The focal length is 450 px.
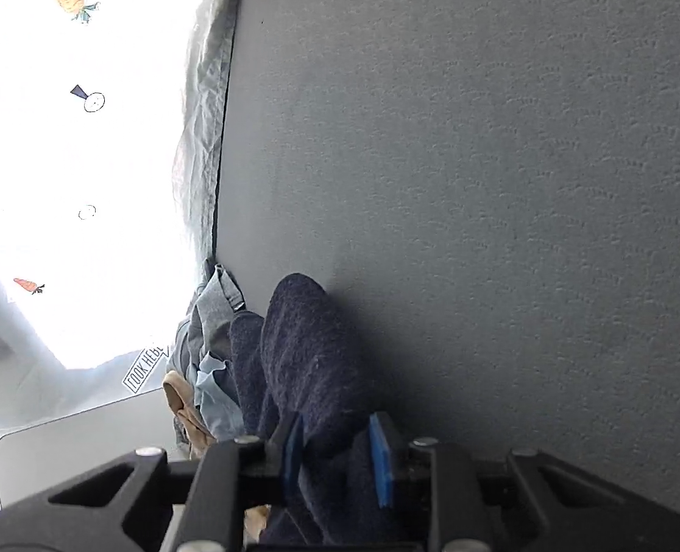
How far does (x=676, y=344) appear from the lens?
0.096 m

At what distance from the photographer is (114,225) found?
0.639 metres

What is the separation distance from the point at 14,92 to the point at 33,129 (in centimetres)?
6.2

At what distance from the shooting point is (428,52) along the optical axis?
167 mm

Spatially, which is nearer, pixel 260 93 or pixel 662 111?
pixel 662 111

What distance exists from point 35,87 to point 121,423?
665 millimetres

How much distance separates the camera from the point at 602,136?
107 mm

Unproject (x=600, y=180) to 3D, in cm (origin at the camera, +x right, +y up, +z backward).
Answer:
(7.3, 2.8, -11.1)

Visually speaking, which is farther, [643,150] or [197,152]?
[197,152]

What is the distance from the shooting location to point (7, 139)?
413mm

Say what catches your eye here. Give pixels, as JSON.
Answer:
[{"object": "navy sweater", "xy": [303, 349]}]

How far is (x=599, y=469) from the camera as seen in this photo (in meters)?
0.123

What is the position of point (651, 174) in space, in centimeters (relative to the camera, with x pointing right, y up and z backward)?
(8.0, 2.8, -9.5)

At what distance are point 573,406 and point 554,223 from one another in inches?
2.40

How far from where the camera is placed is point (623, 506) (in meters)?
0.058

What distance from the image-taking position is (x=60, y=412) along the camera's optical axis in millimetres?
789

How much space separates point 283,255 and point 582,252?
0.298m

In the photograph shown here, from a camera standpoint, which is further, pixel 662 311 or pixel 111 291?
pixel 111 291
